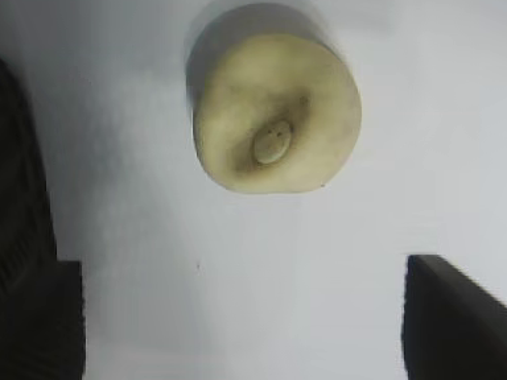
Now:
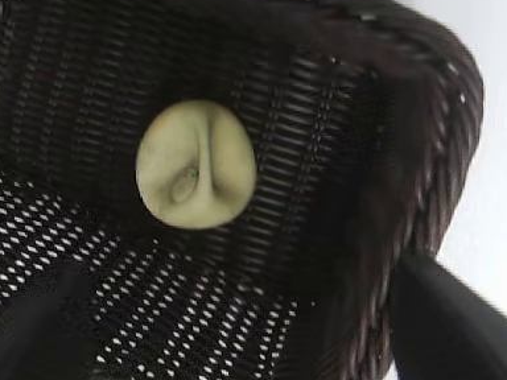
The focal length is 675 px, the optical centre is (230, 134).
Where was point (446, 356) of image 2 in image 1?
on the gripper
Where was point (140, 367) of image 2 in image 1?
out of view
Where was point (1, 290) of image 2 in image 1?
out of view
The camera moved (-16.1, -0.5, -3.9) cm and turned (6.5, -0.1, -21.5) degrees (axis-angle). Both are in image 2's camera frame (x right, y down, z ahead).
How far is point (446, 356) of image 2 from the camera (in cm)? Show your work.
Same point in image 1: it moves with the camera, so can't triangulate
Depth by eye ≈ 9.7 cm
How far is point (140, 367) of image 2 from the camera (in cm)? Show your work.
Same point in image 1: out of view, so can't triangulate
Depth by eye ≈ 29.4 cm
